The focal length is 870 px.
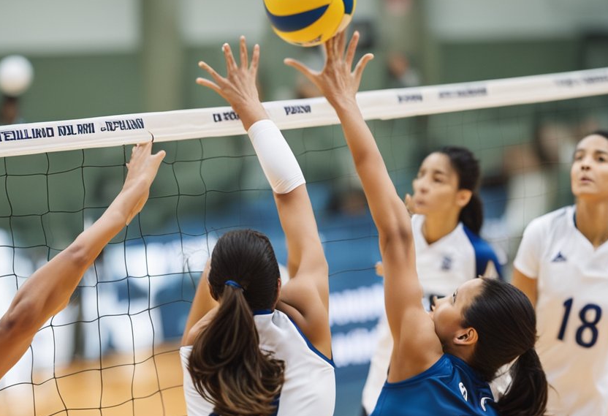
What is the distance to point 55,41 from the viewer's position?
1247 cm

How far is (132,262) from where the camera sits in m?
9.40

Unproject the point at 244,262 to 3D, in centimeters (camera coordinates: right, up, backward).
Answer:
(-17, -15, -241)

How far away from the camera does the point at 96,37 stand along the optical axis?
41.7ft

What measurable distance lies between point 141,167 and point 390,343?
5.16 ft

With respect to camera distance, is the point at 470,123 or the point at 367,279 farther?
the point at 470,123

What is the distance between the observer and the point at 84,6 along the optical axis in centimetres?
1258

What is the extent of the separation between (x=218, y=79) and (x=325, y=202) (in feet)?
22.7

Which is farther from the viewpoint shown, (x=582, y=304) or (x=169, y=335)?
(x=169, y=335)

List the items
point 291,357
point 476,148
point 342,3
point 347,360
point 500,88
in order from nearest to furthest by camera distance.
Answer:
1. point 291,357
2. point 342,3
3. point 500,88
4. point 347,360
5. point 476,148

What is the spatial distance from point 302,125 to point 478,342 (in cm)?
148

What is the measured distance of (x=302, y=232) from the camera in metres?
2.76

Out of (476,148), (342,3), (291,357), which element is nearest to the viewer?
(291,357)

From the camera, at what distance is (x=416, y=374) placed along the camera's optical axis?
2527 mm

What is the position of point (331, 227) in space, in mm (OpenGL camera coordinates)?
(282, -198, -8991)

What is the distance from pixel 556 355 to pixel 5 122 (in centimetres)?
699

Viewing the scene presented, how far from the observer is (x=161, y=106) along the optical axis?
11.9 metres

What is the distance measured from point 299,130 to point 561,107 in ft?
16.7

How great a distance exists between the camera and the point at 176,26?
12.1m

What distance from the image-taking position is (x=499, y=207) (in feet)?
33.2

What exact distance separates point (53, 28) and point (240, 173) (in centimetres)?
422

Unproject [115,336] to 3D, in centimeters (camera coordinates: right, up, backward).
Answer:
(-208, -142, -941)
